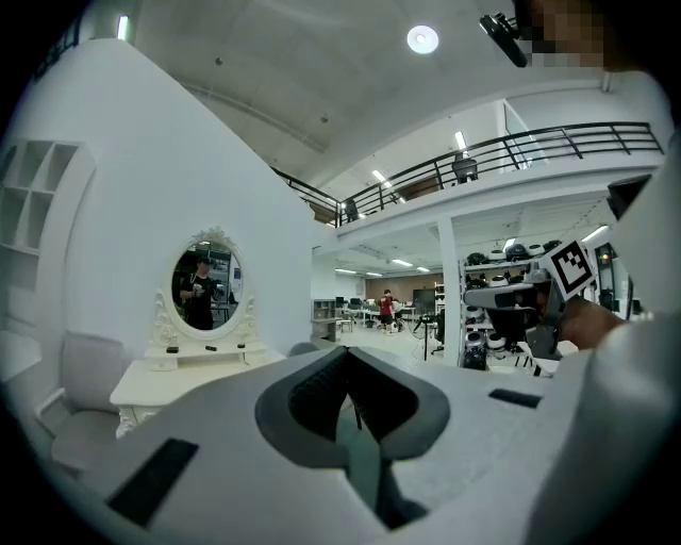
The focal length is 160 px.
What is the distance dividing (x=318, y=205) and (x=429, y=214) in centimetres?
246.8

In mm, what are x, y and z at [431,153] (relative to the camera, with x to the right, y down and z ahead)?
(2720, -3552, 3938)

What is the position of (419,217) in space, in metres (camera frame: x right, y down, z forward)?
(1.281, -0.858, 2.463)

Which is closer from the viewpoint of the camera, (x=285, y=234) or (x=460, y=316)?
(x=285, y=234)

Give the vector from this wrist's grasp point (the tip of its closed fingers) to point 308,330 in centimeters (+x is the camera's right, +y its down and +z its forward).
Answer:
(-32.6, 50.7, 127.3)

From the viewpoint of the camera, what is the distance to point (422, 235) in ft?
10.362

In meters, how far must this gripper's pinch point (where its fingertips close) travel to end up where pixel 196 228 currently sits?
1.180

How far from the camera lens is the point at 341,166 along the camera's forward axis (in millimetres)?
4415

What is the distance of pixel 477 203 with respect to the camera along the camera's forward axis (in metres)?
1.857

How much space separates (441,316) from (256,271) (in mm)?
3692

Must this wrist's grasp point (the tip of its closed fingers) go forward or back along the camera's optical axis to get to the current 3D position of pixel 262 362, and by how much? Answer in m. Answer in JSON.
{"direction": "forward", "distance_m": 0.712}

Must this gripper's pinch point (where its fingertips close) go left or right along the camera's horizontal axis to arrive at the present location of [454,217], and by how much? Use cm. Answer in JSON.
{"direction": "right", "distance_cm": 173.9}

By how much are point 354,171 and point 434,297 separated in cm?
564.5

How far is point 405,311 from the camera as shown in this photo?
20.623 ft

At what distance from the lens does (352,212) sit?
384.3 cm

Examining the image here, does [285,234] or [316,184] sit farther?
[316,184]

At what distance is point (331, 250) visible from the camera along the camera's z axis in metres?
4.036

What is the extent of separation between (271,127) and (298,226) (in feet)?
15.032

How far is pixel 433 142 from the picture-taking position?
11.601ft

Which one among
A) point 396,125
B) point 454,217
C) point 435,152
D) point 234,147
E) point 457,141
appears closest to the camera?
point 234,147

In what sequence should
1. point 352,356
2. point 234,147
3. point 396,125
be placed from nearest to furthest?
1. point 352,356
2. point 234,147
3. point 396,125

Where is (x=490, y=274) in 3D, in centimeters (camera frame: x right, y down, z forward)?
(236.0, 8.3, 204.5)

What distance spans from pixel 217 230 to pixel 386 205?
3.169m

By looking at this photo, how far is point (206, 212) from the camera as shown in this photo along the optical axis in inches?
32.74

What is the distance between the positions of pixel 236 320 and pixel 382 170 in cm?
589.3

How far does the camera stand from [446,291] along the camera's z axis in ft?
6.839

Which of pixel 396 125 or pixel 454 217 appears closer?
pixel 454 217
